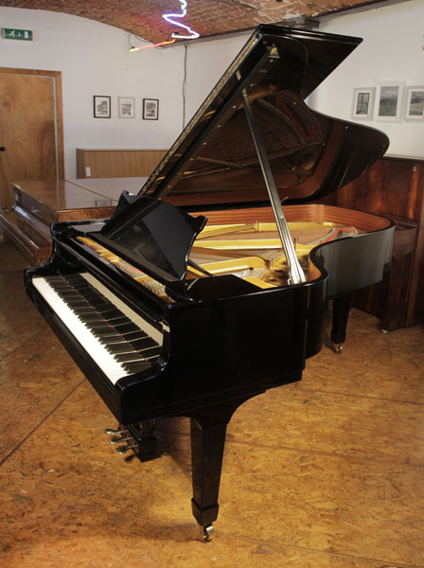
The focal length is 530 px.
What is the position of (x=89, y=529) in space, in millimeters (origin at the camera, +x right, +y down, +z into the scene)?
(-485, 972, 2082)

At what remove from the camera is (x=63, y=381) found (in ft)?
10.7

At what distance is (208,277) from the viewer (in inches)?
76.9

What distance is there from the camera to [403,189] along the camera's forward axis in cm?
405

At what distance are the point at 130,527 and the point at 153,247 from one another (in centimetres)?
113

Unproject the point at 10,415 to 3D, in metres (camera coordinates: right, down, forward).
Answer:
(-1.10, 0.72, 2.87)

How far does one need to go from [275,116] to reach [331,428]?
1696mm

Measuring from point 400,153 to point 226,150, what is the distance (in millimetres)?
2837

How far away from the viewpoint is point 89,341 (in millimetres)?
2002

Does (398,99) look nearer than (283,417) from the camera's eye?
No

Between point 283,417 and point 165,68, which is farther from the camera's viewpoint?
point 165,68

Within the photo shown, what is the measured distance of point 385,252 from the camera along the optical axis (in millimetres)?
3396

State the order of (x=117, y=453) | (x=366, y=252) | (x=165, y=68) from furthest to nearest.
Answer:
1. (x=165, y=68)
2. (x=366, y=252)
3. (x=117, y=453)

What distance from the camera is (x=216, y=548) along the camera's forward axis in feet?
6.64

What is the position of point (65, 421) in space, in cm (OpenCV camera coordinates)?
(-79, 74, 283)

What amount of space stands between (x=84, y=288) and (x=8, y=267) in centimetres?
345

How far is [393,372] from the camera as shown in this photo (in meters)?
3.58

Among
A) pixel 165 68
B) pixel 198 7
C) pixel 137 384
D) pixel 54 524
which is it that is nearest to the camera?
pixel 137 384

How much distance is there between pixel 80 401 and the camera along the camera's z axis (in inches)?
119

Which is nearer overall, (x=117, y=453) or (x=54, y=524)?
(x=54, y=524)

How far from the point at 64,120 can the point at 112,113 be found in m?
0.73

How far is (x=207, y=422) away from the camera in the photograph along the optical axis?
183cm

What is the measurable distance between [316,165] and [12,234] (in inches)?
99.8
